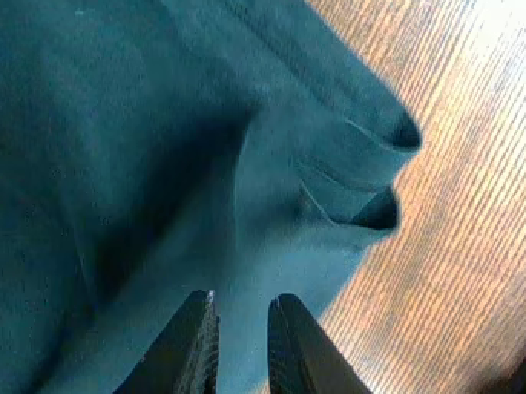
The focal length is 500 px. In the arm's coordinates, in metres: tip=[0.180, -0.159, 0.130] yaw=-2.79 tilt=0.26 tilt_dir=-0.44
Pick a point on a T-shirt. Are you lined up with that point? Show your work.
T-shirt: pixel (100, 91)
Spot straight below the gripper: (298, 141)
Error right in the image ≈ -0.097 m
Error up in the image ≈ 0.018 m
Image right, in the arm's axes = (cos(yaw), sin(yaw)) = (cos(-2.79), sin(-2.79)) = (-0.939, -0.344)
Image up, in the arm's axes = (-sin(yaw), cos(yaw)) = (0.344, -0.939)
Move = error right * image right + error up * image up = -0.097 * (-0.939, -0.344) + 0.018 * (0.344, -0.939) = (0.097, 0.016) m
Goal = tip + move = (0.180, -0.159) + (0.097, 0.016) = (0.277, -0.143) m
Distance to move = sqrt(0.097^2 + 0.016^2) = 0.098 m
Lined up (within 0.02 m)? 0.098 >= 0.02, so no
